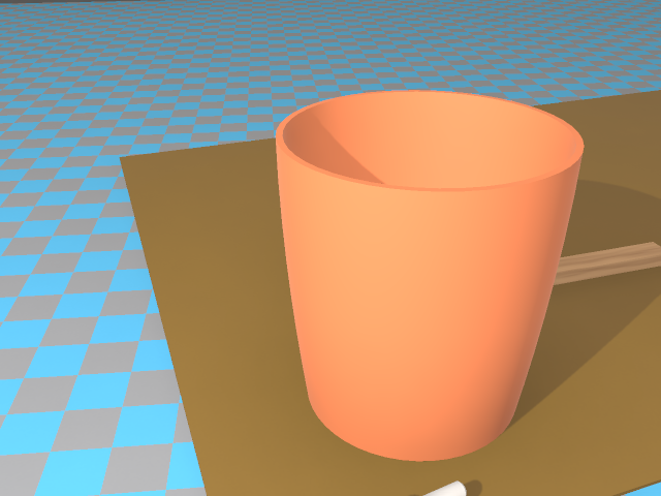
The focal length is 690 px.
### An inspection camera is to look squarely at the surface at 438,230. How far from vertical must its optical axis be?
89°

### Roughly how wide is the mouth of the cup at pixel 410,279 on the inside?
6.6 cm

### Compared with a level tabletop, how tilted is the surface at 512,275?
87°

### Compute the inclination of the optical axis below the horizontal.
28°

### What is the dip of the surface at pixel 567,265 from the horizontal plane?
1°

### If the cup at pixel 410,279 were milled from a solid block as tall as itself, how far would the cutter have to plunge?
7.1 cm

